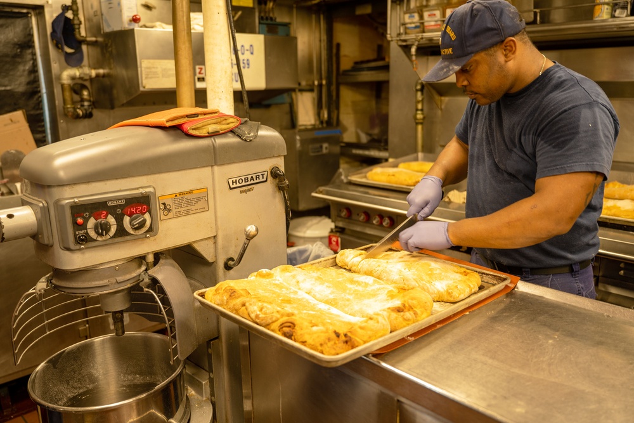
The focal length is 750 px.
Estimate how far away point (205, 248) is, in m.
1.772
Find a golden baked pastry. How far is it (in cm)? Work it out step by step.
Position in the image: (296, 314)
Edge pixels: (207, 290), (386, 334)
Size in the image = sqrt((386 - 207)^2 + (334 - 290)^2) = 184 px
Physical size ≈ 36.5 cm
Depth = focal length * physical size / size in the image = 750 * 36.5 / 184 = 148.8 cm
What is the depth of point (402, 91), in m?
3.695
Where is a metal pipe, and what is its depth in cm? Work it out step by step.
Position in the image: (323, 68)
Edge pixels: (322, 10), (324, 124)
Size in the image = sqrt((324 - 322)^2 + (124 - 10)^2) = 114 px
Physical size ≈ 66.0 cm
Depth = focal length * physical size / size in the image = 750 * 66.0 / 114 = 434.2 cm
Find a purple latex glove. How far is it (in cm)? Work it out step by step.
Position in the image: (425, 236)
Edge pixels: (398, 239), (448, 234)
Size in the image = sqrt((448 - 398)^2 + (239 - 234)^2) = 50 px
Physical size ≈ 12.1 cm
Depth = focal length * physical size / size in the image = 750 * 12.1 / 50 = 181.5 cm
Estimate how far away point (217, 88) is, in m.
1.968
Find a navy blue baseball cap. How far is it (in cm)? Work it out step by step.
Position in the image: (66, 39)
Edge pixels: (61, 6), (76, 66)
Size in the image = sqrt((76 - 61)^2 + (66 - 6)^2) = 62 px
Physical size ≈ 25.8 cm
Depth = focal length * physical size / size in the image = 750 * 25.8 / 62 = 312.1 cm
